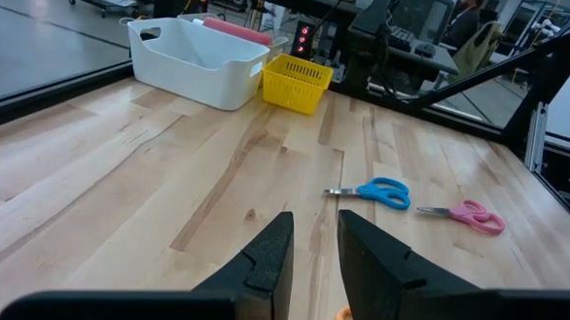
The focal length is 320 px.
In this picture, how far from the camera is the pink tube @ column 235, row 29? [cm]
around 61.0 cm
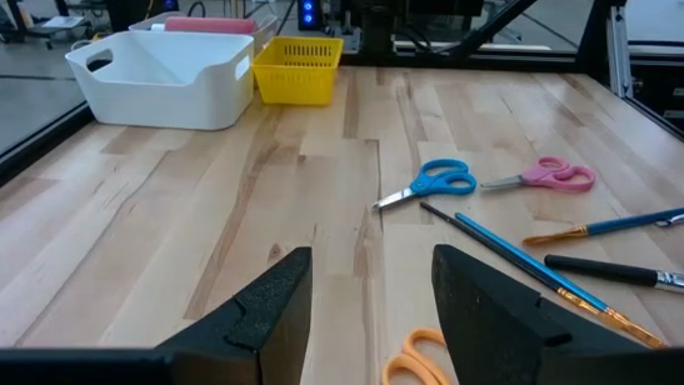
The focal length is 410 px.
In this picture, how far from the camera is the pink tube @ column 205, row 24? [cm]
around 59.7 cm
